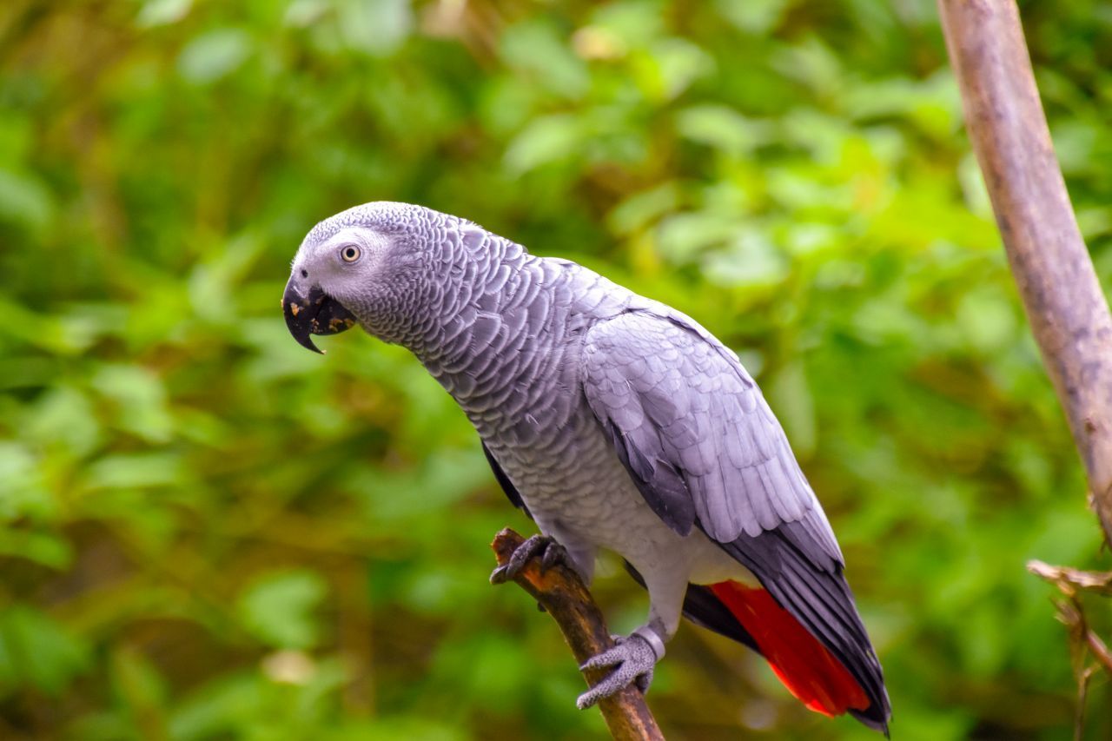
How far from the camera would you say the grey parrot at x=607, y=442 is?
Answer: The camera is 65.6 cm from the grey parrot at x=607, y=442.
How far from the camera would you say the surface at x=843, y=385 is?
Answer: The camera is 84.6 cm from the surface at x=843, y=385.
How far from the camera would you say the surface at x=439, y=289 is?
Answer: The camera is 64.2 cm from the surface at x=439, y=289.
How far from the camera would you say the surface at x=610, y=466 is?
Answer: The camera is 66.4 cm from the surface at x=610, y=466.
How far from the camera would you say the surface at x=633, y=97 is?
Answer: The camera is 92.7 cm from the surface at x=633, y=97.
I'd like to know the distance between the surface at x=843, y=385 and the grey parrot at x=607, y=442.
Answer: Approximately 23.6 cm.
